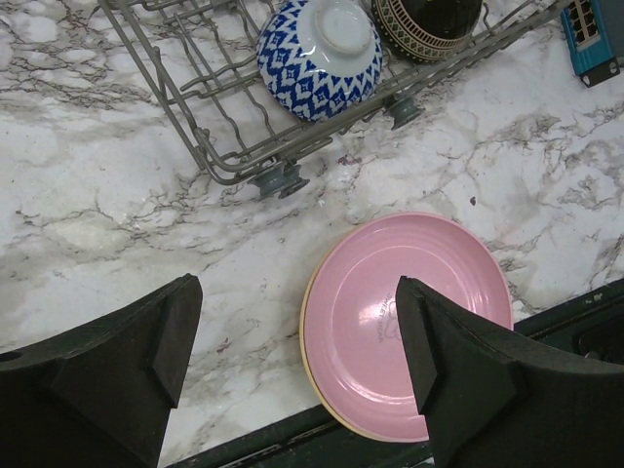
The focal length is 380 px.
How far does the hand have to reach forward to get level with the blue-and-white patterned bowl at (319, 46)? 22.6 cm
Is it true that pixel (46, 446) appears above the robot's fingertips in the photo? no
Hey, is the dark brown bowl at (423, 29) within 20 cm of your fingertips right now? no
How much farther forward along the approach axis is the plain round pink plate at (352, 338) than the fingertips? 6.9 cm
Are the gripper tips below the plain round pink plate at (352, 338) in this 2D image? no
